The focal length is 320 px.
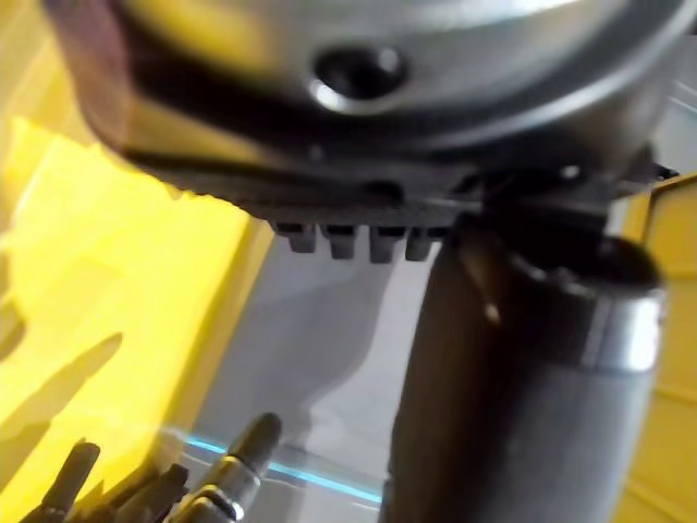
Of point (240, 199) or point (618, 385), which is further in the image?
point (240, 199)

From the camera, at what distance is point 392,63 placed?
0.145 ft

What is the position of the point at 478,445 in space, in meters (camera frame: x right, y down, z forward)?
(0.018, 0.026, 0.051)

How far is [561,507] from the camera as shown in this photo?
50 mm

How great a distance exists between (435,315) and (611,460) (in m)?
0.033

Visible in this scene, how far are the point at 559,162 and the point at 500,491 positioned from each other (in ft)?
0.173

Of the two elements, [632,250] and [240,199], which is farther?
[240,199]

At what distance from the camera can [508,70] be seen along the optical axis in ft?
0.145

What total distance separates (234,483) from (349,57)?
152mm

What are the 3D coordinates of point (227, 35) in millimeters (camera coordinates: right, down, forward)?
(-18, -32, 42)

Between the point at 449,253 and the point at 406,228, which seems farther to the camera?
the point at 406,228

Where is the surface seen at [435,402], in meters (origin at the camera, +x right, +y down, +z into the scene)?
(0.013, 0.022, 0.059)

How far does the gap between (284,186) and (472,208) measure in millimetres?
36

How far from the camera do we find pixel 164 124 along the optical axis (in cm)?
5.0

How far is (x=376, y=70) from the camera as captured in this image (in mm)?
45

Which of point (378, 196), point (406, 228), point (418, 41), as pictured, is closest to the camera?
point (418, 41)

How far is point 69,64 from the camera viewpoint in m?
0.049

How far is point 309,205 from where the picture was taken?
74 mm

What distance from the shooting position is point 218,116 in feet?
0.157

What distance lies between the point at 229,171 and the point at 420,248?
0.255 feet

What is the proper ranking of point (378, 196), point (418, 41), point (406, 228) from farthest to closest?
point (406, 228), point (378, 196), point (418, 41)

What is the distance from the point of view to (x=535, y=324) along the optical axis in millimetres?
44

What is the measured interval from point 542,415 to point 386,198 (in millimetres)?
46
